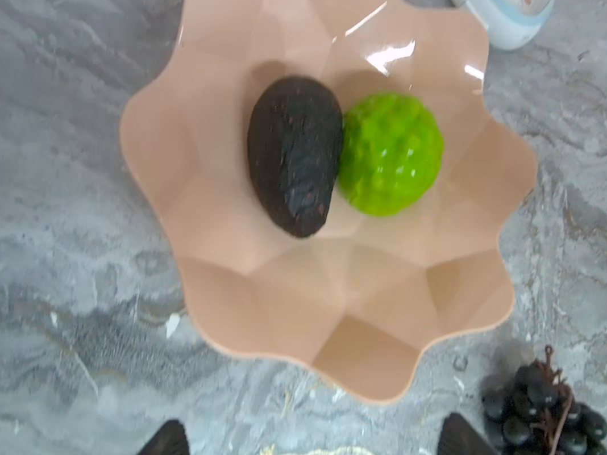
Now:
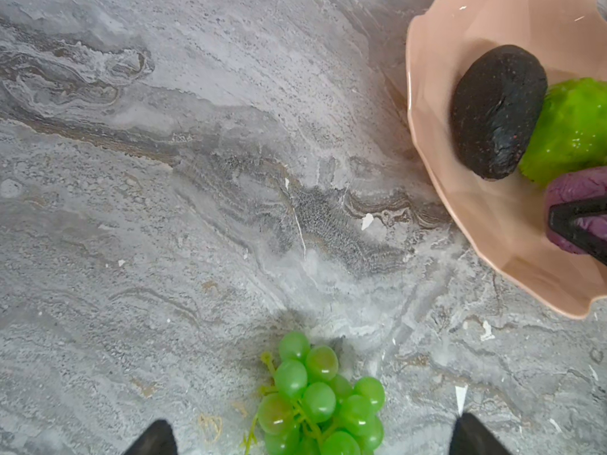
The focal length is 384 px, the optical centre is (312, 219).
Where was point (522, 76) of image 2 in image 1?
[301, 123]
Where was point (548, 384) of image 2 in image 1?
[413, 415]
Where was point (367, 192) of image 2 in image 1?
[166, 290]
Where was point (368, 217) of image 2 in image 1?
[173, 319]
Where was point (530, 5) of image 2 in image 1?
[315, 7]
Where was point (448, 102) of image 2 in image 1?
[242, 152]
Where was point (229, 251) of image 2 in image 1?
out of view
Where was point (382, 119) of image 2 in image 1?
hidden
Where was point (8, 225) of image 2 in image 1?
out of view
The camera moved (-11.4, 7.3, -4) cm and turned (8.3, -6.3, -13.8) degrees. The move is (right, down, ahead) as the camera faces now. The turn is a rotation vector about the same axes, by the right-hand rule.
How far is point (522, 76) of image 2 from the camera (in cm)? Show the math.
In image 1: (301, 123)
Lens distortion: small, but non-square pixels can throw off triangulation
Depth: about 25.7 cm
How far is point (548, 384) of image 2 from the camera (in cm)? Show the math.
In image 1: (413, 415)
Lens distortion: small, but non-square pixels can throw off triangulation
Depth: about 28.9 cm
